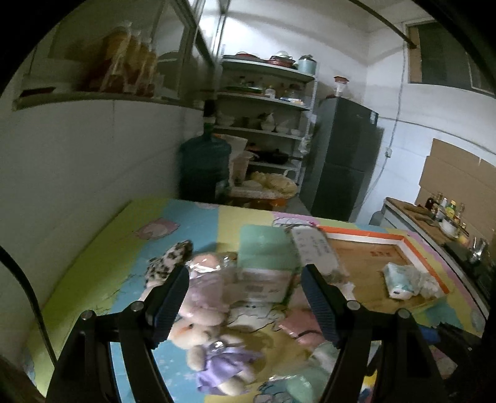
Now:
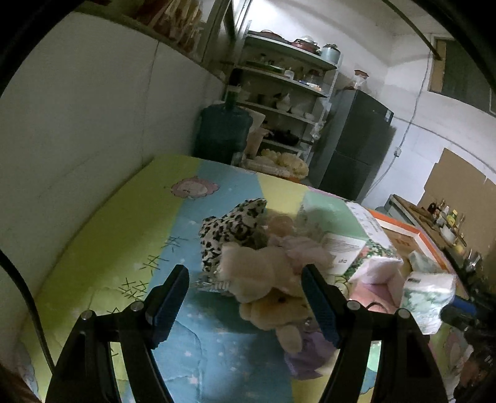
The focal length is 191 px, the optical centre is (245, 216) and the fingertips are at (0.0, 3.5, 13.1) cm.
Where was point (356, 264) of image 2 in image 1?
[290, 292]
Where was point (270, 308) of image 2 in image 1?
[181, 332]
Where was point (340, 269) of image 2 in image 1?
[274, 298]
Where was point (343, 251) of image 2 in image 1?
[271, 282]
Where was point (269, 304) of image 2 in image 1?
[181, 329]
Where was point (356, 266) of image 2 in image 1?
[290, 295]
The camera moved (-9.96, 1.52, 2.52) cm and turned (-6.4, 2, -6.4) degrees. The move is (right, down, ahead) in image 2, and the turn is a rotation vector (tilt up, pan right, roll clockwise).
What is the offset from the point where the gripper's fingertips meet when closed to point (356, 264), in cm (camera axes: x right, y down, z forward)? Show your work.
In image 1: (290, 292)
Lens distortion: too large to triangulate
Depth ~ 20.2 cm
Right of the camera ~ 13.6 cm
Down from the camera ~ 5.9 cm
Offset = (right, down, depth) - fingertips = (13.6, 5.9, 20.2) - (0.0, 3.5, 13.1) = (13.6, 2.4, 7.1) cm
Would closing now pinch that exact spot? no
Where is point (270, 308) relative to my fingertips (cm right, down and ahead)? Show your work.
In image 1: (181, 332)
Lens distortion: too large to triangulate
Depth ~ 13.7 cm
Right of the camera ~ 1.9 cm
Down from the camera ~ 7.2 cm
Offset = (right, down, depth) - fingertips = (1.9, 7.2, 13.7) - (0.0, 3.5, 13.1) = (1.9, 3.7, 0.6) cm
Would closing now pinch that exact spot? no
